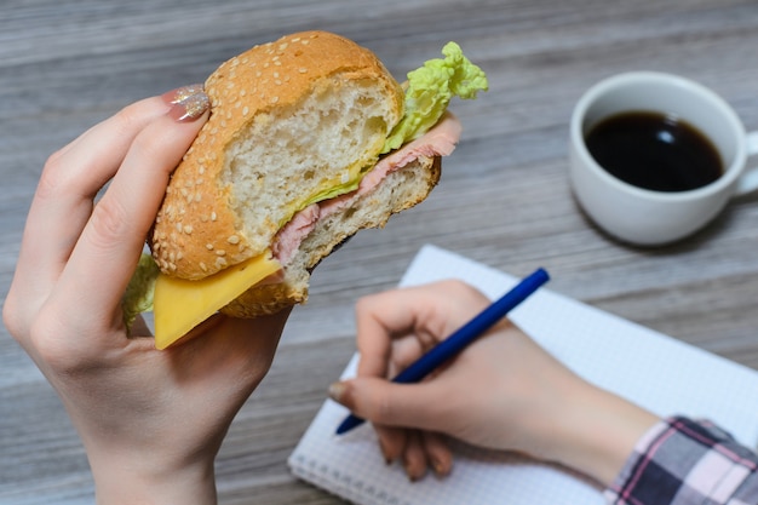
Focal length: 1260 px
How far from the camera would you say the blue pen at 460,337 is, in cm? ~54.5 centimeters.
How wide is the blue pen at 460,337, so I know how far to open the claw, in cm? ~0.7 centimeters.
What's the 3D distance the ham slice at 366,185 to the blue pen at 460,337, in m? ~0.127 meters.
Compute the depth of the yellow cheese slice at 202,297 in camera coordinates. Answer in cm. ~42.8 centimeters.
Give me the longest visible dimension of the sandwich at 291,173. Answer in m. ~0.146 meters.
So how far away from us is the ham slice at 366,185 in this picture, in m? ~0.441 meters.
